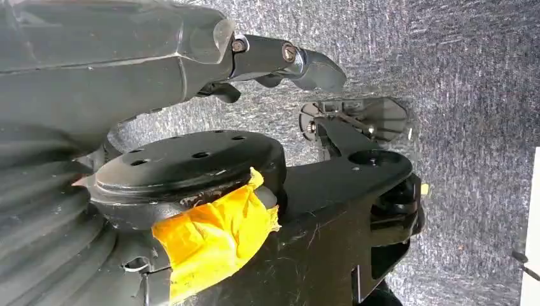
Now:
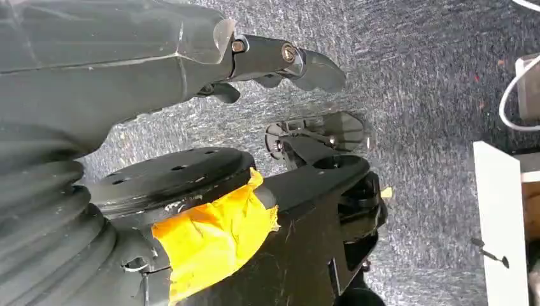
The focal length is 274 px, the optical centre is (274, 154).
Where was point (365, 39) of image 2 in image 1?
[425, 18]
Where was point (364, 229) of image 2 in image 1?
[397, 238]
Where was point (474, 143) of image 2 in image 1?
[537, 149]
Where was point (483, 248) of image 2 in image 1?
[525, 265]
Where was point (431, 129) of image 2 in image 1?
[486, 126]
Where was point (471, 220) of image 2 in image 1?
[516, 232]
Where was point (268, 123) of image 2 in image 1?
[304, 102]
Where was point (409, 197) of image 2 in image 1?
[447, 197]
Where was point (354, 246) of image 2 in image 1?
[381, 251]
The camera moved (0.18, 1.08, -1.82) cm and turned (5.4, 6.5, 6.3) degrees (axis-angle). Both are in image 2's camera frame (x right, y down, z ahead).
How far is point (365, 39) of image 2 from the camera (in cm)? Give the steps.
In image 1: (425, 18)
Lens distortion: small
With the camera's turn undone = (425, 18) rotated by (-5.4, -6.5, -6.3) degrees = (369, 42)
Disparity in x = 369 − 365 = 4 px, too small to triangulate
Depth ≈ 52.6 cm
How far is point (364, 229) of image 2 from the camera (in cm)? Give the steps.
In image 1: (397, 238)
Lens distortion: small
With the camera's turn undone = (397, 238) rotated by (-5.4, -6.5, -6.3) degrees = (374, 250)
Disparity in y = 250 − 229 = 21 px
Pixels from centre = 250 − 154 = 96 px
Depth = (focal length × move down − pixels from centre × move ahead) / disparity = (274 × 1.08 − 96 × (-1.82)) / 21 = (295.92 − (-174.72)) / 21 = 470.64 / 21 = 22.4 cm
